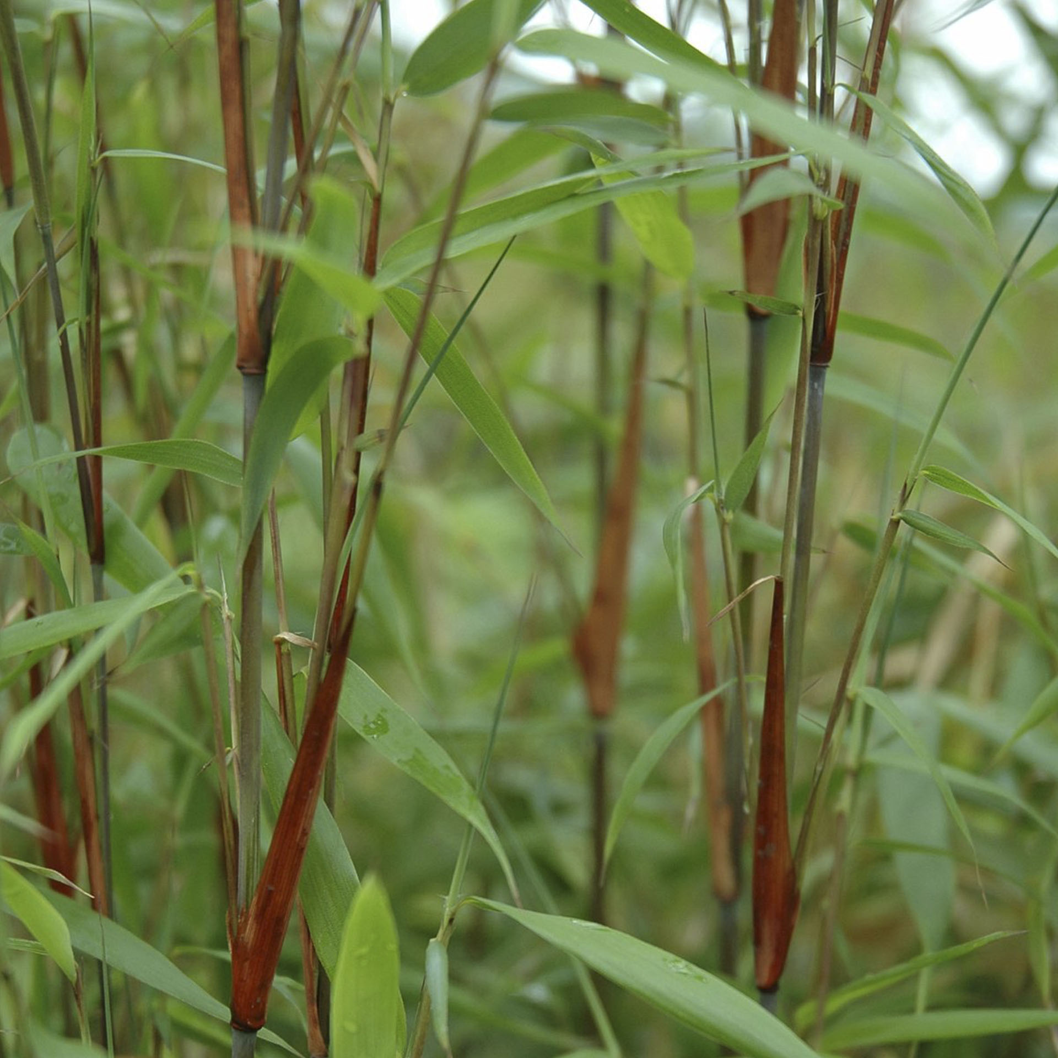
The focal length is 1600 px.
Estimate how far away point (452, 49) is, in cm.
43.9
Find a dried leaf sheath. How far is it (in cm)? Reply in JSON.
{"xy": [772, 823], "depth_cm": 50.3}
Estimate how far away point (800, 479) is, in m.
0.506
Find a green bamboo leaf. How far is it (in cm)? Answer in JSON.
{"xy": [749, 106], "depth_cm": 36.8}
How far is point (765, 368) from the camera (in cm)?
58.1
